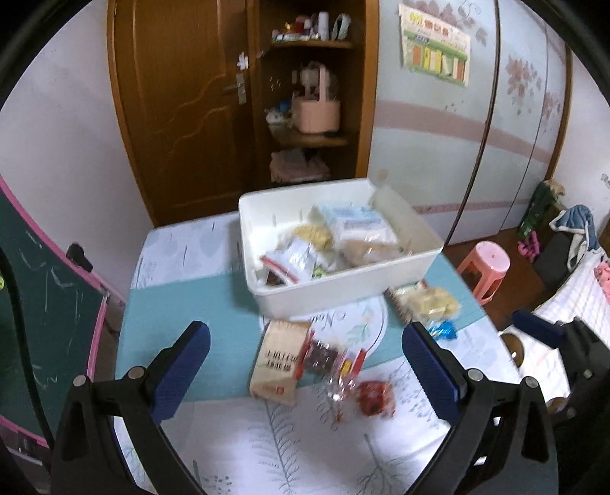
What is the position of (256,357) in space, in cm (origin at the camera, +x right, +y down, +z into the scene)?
(-6.7, 14.1, 30.8)

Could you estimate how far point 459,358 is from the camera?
0.285 m

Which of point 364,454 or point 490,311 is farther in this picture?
point 490,311

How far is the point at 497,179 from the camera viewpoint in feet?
3.590

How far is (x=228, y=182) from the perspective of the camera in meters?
1.459

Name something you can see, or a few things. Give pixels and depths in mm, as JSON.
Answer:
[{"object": "white bin", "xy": [343, 284], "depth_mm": 320}, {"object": "beige box", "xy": [280, 360], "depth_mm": 291}, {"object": "yellow snack bag", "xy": [427, 303], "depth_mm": 311}, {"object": "pink stool", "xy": [488, 267], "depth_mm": 903}, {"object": "red wrapped snack", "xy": [376, 396], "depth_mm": 236}, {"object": "small blue packet", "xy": [444, 331], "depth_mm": 303}]

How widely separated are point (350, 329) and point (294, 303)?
9.5cm

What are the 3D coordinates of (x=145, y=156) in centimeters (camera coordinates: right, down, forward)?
(-100.8, -65.2, 114.9)

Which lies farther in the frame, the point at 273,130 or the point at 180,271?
the point at 273,130

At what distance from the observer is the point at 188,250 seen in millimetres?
467

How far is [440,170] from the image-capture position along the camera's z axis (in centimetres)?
98.1

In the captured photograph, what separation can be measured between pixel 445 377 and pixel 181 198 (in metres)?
1.701

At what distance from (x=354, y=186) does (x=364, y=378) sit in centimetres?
38.5

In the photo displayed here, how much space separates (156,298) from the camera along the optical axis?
0.376 metres

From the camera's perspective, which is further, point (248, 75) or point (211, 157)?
point (211, 157)

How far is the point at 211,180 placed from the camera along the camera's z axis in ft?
4.630

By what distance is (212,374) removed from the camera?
286 millimetres

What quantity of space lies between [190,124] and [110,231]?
0.765m
